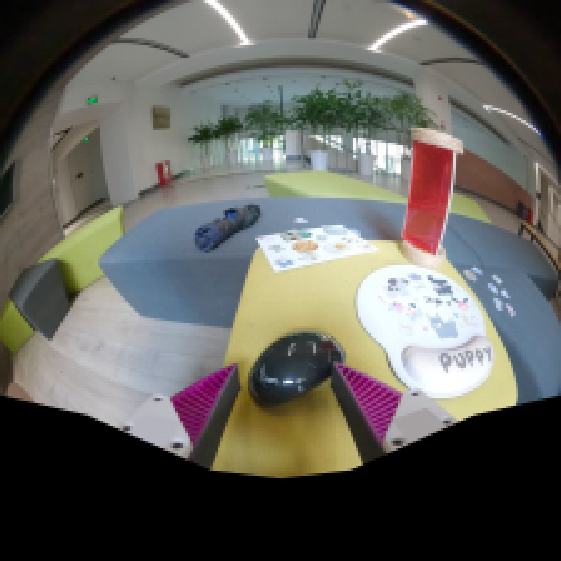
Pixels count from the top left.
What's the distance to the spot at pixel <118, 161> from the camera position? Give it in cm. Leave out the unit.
307
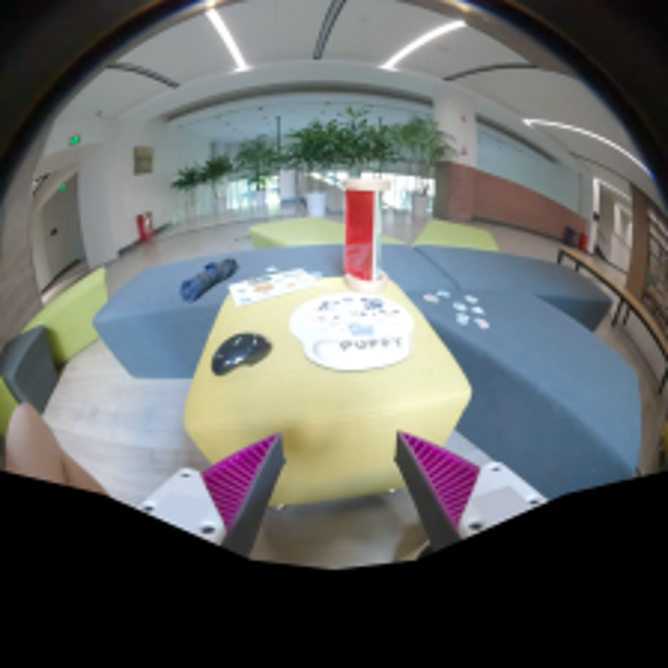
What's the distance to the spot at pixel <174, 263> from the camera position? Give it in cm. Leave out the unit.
102
